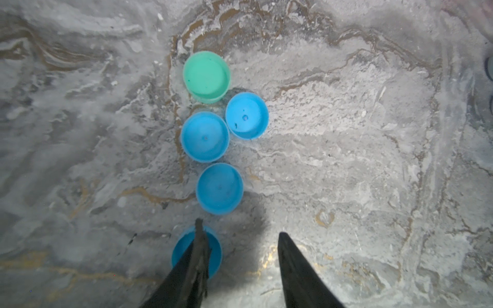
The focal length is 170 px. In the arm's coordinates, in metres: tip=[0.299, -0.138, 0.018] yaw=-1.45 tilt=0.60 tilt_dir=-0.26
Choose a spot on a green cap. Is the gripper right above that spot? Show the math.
Green cap: at (207, 75)
Where the gripper would land: (239, 235)
Gap right in the picture ≈ -0.021 m
Gap up in the picture ≈ 0.087 m
Picture right, in the arm's axes = (cos(yaw), sin(yaw)) = (cos(-1.45), sin(-1.45)) = (0.121, -0.993)
Picture up, in the arm's axes = (-sin(yaw), cos(yaw)) = (0.993, 0.121)
Move = gap right * picture right + gap up * picture up = -0.021 * (0.121, -0.993) + 0.087 * (0.993, 0.121) = (0.084, 0.031) m
Target = tip + move = (0.299, -0.138) + (0.084, 0.031) = (0.383, -0.107) m
Length of the move = sqrt(0.084^2 + 0.031^2) = 0.090 m
Lined up (within 0.02 m)? 0.090 >= 0.02, so no
